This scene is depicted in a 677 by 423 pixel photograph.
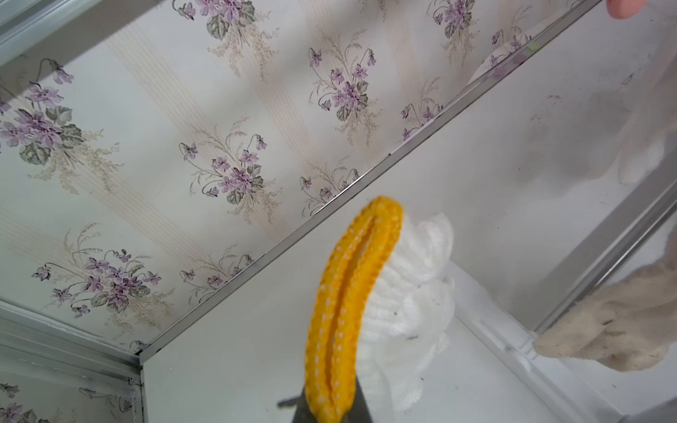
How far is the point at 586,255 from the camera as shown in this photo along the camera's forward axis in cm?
35.0

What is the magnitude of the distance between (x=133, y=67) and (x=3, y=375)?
36.9 centimetres

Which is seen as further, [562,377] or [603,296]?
[562,377]

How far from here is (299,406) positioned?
0.077 meters

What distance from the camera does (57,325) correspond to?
40.1 cm

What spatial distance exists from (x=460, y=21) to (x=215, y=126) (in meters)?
0.438

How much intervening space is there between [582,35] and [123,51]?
71.3 centimetres

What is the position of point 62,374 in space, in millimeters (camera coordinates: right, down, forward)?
(-367, 203, 407)

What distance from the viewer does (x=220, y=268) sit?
1.669 feet

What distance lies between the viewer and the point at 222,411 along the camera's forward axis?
1.291 ft

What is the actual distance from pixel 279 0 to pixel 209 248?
0.340 metres

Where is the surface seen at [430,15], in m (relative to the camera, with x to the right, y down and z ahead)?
(0.147, -0.293, 0.490)

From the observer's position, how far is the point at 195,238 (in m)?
0.460

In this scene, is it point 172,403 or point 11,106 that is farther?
point 172,403

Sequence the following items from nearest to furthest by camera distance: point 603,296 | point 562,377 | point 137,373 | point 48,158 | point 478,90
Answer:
point 603,296
point 562,377
point 48,158
point 137,373
point 478,90

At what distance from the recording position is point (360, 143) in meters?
0.535

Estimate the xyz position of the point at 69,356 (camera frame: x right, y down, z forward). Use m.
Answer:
(-0.363, 0.184, 0.413)

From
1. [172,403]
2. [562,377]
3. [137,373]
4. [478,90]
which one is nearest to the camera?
[562,377]

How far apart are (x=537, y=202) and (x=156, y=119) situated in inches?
19.02

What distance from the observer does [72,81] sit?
0.965 feet

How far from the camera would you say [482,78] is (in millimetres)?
581

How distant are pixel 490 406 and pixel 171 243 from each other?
430 millimetres
